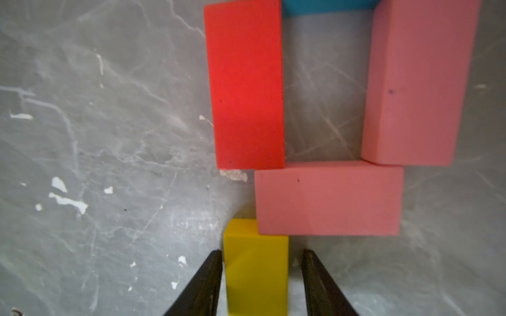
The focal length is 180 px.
Query: The red block at pixel x=246, y=85: nearer than 4 cm to the end effector's fingertips? (Y/N)
Result: N
Query: fingertips—the yellow block at pixel x=256, y=268 distance?
Result: 1.1 cm
